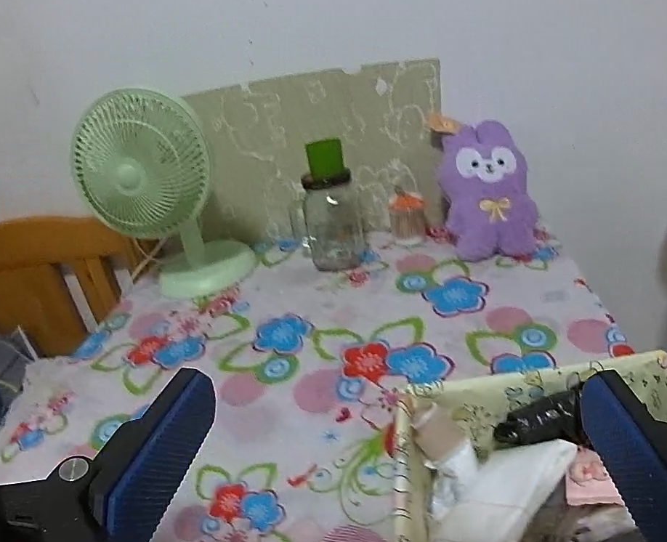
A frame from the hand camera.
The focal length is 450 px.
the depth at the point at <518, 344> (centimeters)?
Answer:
43.8 cm
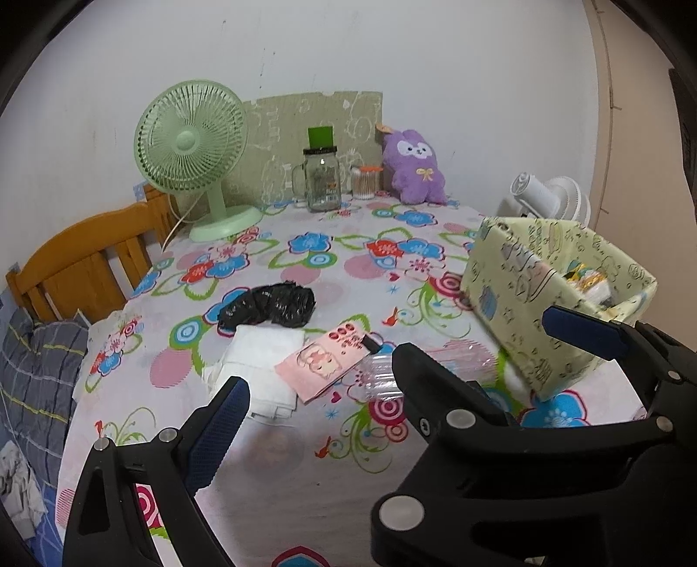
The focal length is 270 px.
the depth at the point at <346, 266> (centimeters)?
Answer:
35.5 cm
